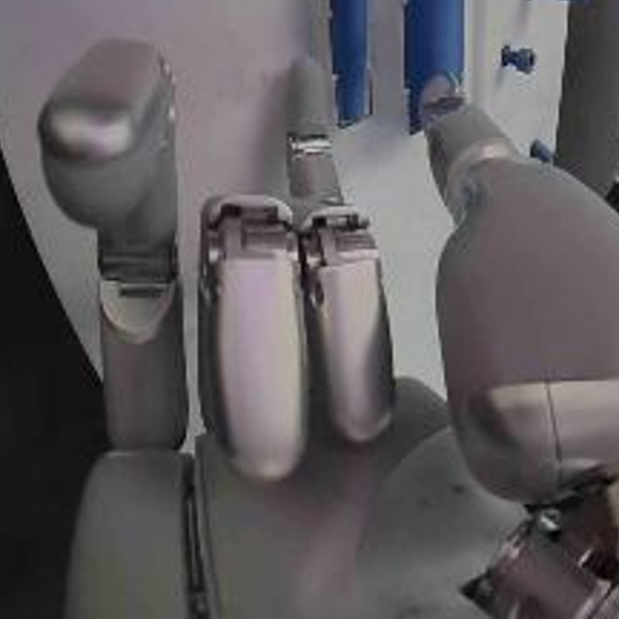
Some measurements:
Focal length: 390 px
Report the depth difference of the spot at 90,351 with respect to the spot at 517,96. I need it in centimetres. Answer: -8
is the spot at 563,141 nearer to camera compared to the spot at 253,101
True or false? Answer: false
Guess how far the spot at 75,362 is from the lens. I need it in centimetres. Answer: 14
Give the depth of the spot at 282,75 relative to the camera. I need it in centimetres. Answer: 13
